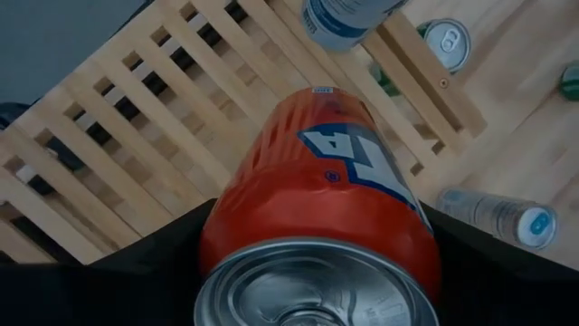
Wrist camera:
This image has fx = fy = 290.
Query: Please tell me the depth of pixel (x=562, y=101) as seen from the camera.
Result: It's about 468 millimeters away.
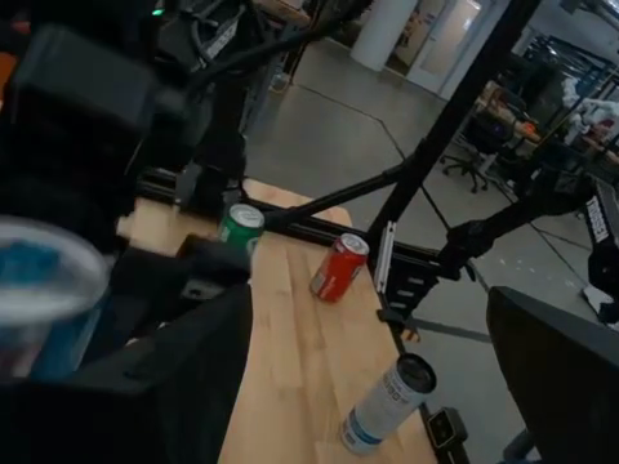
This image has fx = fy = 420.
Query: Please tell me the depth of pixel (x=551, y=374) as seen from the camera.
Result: It's about 78 millimeters away.
